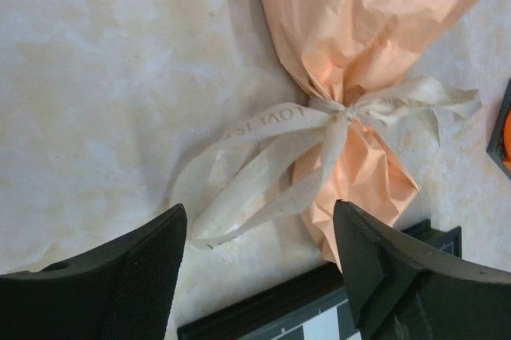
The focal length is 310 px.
The cream ribbon lies at roughly 215 millimetres from the camera.
In the photo, the cream ribbon is found to the right of the gripper.
